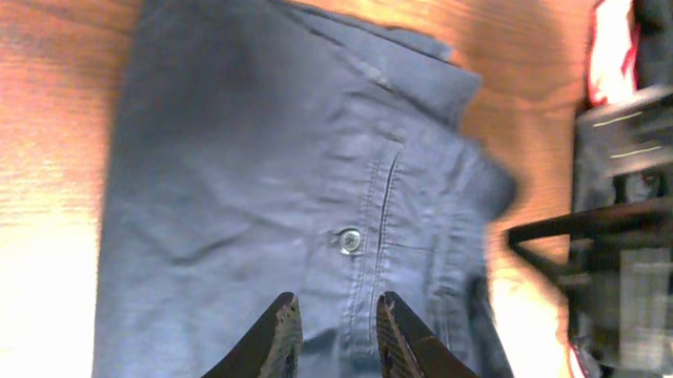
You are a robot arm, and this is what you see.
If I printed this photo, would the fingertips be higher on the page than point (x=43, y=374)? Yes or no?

Yes.

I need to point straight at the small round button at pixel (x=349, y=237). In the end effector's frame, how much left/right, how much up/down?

Right by 0.8 centimeters; down by 7.2 centimeters.

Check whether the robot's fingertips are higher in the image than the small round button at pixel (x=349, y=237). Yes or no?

No.

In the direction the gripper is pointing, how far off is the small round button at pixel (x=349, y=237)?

Roughly 14.2 centimeters.

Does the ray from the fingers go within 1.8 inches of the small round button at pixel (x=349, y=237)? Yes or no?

no

